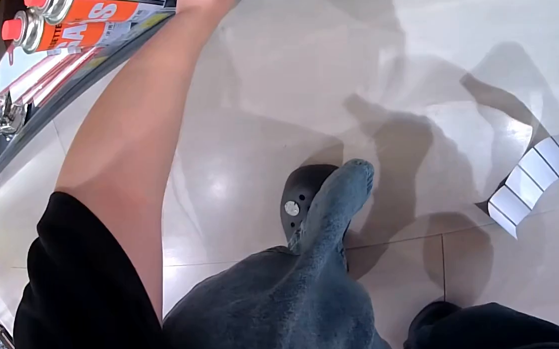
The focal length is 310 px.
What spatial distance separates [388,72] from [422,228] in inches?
10.01

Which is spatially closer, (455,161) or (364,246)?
(455,161)

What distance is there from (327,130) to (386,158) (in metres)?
0.098

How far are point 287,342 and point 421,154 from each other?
37.7cm

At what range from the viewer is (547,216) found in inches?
14.52

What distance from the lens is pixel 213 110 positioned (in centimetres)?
50.0

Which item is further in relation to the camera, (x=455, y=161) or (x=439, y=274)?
(x=439, y=274)

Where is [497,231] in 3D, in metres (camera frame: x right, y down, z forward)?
(0.365, 0.089, 0.416)

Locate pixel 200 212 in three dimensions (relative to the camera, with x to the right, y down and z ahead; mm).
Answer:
(-152, 71, 577)

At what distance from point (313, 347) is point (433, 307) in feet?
1.626

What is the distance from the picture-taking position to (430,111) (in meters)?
0.396

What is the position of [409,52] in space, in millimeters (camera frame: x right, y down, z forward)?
(177, -174, 379)

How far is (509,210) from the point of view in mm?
398

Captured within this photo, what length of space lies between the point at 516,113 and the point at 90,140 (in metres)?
0.508

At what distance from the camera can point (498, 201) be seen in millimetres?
402

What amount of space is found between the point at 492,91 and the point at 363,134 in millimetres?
211

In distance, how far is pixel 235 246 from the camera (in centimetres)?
57.1

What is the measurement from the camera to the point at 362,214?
481mm

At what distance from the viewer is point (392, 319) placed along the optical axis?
1.762ft

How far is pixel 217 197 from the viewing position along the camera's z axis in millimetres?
553
